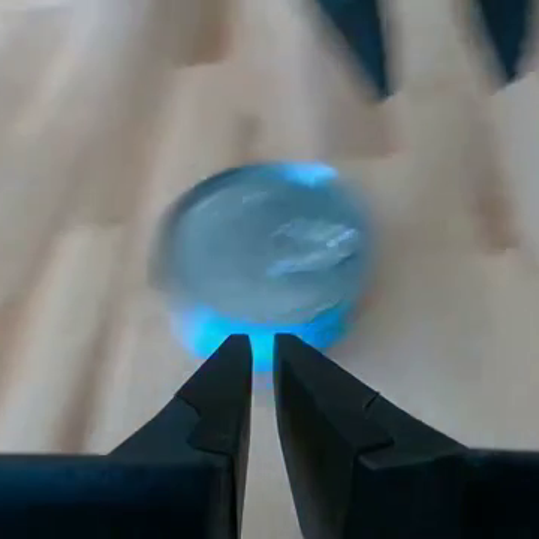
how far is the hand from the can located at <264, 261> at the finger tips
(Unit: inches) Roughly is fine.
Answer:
3
